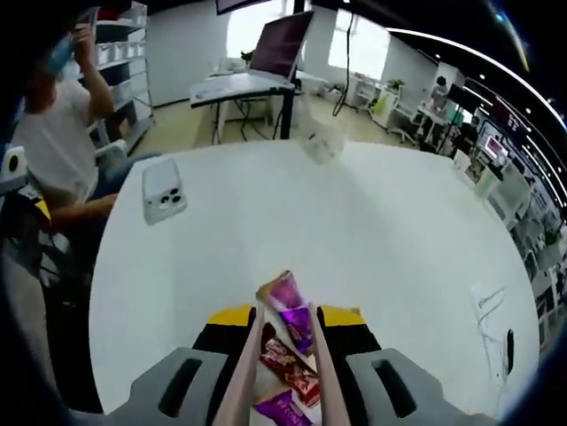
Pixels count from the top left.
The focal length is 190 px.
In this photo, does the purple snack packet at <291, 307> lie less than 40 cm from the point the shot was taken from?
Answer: yes
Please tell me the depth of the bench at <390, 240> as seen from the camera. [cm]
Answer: 25
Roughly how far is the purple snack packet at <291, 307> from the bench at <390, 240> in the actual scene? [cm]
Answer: 18
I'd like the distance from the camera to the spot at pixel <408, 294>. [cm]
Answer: 19
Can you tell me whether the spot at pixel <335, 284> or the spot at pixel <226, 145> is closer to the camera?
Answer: spot at pixel <335, 284>
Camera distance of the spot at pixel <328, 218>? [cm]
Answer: 26
